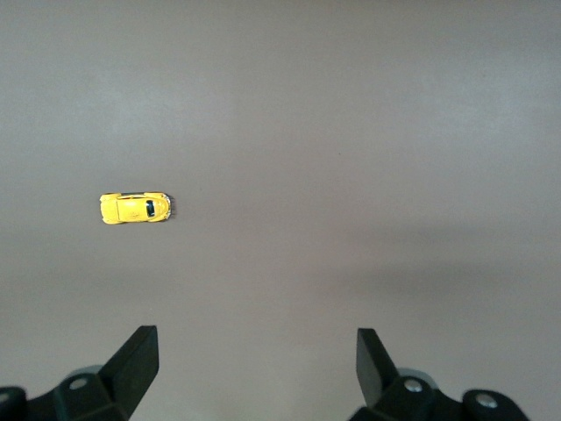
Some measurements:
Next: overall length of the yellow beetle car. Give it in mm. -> ~105 mm
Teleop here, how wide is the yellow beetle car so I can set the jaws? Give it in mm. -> ~45 mm
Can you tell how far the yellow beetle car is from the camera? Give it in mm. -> ~510 mm
